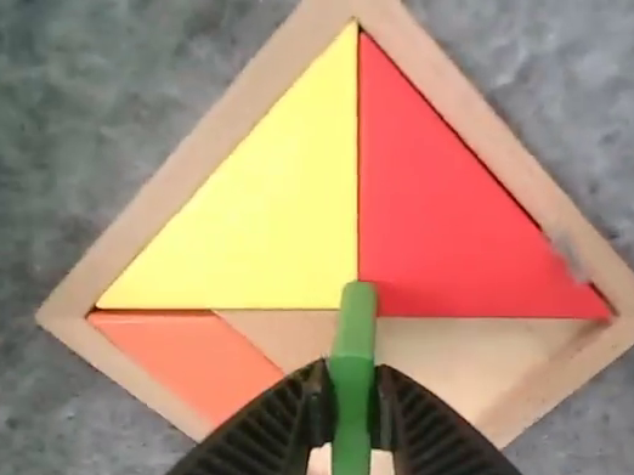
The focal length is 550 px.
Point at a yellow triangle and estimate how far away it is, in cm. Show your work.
Pixel: (265, 237)
Edge pixels: (223, 162), (352, 279)
Size in the image = sqrt((352 - 223)^2 + (279 - 162)^2) = 174 px
Physical size: about 4.5 cm
Distance from the camera = focal length * physical size / size in the image = 550 * 4.5 / 174 = 14.2 cm
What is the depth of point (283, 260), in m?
0.150
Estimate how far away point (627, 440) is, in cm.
17.9
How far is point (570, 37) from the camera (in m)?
0.139
